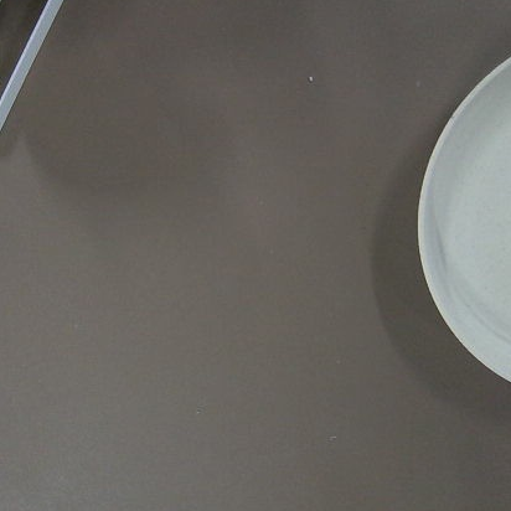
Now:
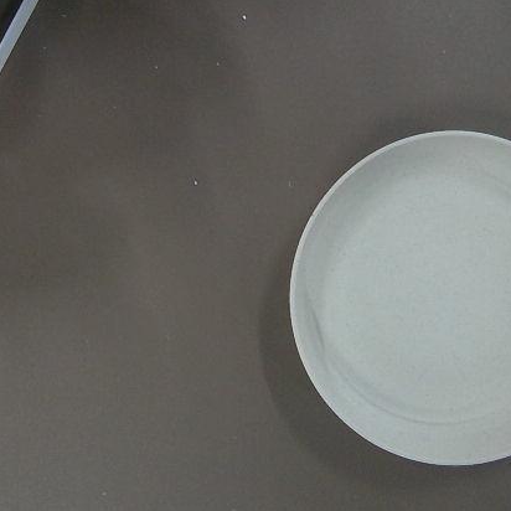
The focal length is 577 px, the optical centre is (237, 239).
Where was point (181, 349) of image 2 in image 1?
[286, 264]
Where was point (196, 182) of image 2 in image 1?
[311, 78]
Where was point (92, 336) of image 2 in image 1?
[190, 247]
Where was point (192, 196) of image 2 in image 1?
[306, 94]
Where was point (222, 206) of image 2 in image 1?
[340, 107]
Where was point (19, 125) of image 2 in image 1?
[113, 6]
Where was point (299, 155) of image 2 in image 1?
[431, 50]
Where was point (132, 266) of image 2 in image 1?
[235, 171]
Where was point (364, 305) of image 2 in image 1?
[493, 225]
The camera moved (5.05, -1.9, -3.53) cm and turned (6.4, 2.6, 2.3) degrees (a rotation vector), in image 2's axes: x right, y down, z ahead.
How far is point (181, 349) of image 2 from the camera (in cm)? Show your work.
Match in image 1: (286, 264)
Lens distortion: small
Corrected for the turn = (286, 264) rotated by (-6.4, -2.6, -2.3) degrees = (262, 327)
Disparity in x = 262 - 181 = 81 px
Pixels from centre = 262 - 237 = 25 px
Depth = (focal length * move right - pixels from centre * move ahead) / disparity = (577 * 5.05 - 25 * (-3.53)) / 81 = (2913.85 - (-88.25)) / 81 = 3002.1 / 81 = 37.1 cm
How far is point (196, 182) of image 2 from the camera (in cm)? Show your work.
Match in image 1: (311, 78)
Lens distortion: small
Corrected for the turn = (311, 78) rotated by (-6.4, -2.6, -2.3) degrees = (278, 144)
Disparity in x = 278 - 196 = 82 px
Pixels from centre = 278 - 237 = 41 px
Depth = (focal length * move right - pixels from centre * move ahead) / disparity = (577 * 5.05 - 41 * (-3.53)) / 82 = (2913.85 - (-144.73)) / 82 = 3058.58 / 82 = 37.3 cm
